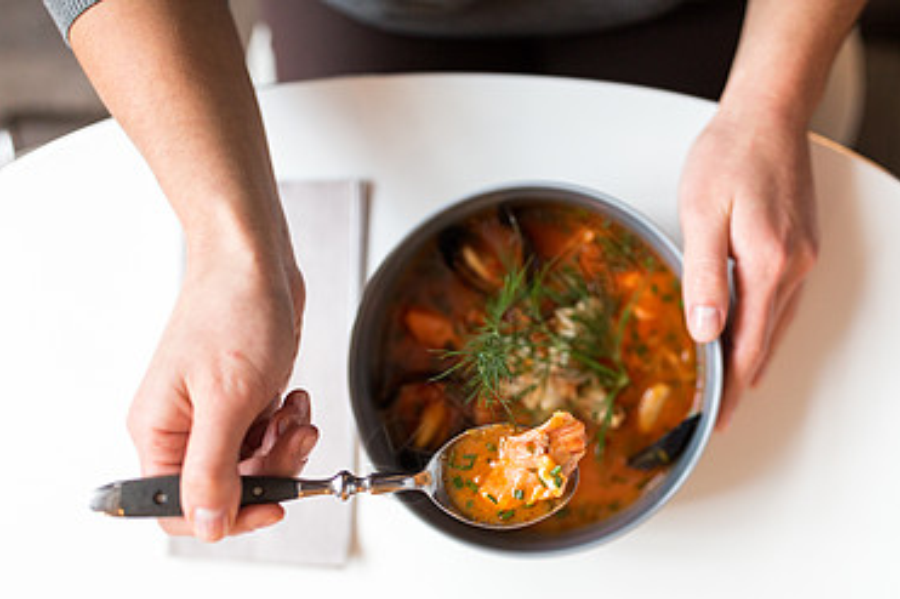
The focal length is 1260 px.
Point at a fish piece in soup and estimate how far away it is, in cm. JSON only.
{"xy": [515, 469], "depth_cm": 47.1}
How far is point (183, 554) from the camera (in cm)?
59.2
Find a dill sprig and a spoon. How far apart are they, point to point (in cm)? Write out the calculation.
Dill sprig: at (542, 343), depth ≈ 54.0 cm
Spoon: at (306, 488), depth ≈ 49.8 cm
Gap across the image ≈ 11.1 cm
Depth gap = 54.0 − 49.8 = 4.2 cm
Straight-line distance = √(gap across the image² + depth gap²) = √(11.1² + 4.2²) = 11.9 cm
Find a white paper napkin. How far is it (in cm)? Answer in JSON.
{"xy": [316, 374], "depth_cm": 59.3}
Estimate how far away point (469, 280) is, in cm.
54.9
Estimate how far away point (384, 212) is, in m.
0.607
